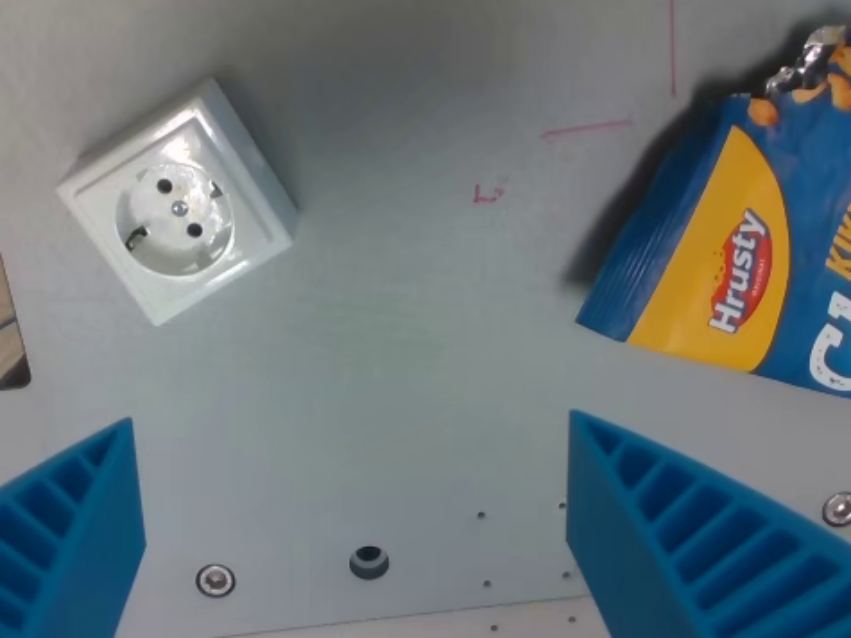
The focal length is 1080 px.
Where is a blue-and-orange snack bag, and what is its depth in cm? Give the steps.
Position in the image: (785, 244)
Edge pixels: (741, 370), (826, 26)
Apparent size = sqrt((826 - 741)**2 + (370 - 26)**2) = 354 px
Actual size ~ 13.0 cm
Depth = focal length * actual size / apparent size = 1080 * 13.0 / 354 = 39.7 cm
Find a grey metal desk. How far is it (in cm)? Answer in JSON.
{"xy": [427, 387], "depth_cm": 46.5}
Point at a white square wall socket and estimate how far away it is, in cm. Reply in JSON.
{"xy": [178, 203], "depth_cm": 39.3}
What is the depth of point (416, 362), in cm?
46.1
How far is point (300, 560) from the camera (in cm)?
50.0
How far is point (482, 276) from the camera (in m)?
0.445
